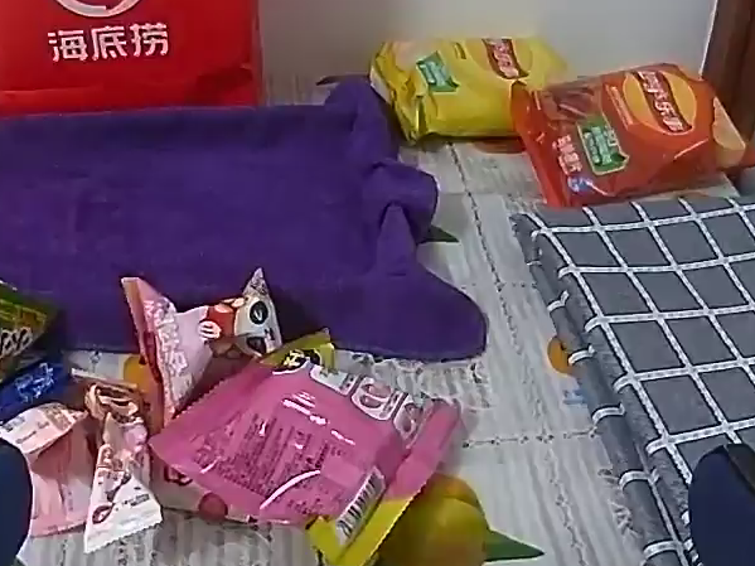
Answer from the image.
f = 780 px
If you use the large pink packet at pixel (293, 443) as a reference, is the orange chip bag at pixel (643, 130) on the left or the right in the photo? Right.
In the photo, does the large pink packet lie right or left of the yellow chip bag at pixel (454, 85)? Left.
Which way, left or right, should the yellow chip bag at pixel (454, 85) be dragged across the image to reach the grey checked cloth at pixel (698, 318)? Right.
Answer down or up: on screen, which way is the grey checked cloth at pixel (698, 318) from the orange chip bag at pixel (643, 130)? Down.
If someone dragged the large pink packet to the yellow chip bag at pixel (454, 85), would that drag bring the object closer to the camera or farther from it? Farther.
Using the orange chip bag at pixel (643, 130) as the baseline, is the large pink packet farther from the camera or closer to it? Closer.
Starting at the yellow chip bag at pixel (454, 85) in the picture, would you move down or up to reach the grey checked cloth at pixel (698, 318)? Down.
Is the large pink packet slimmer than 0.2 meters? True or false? True.
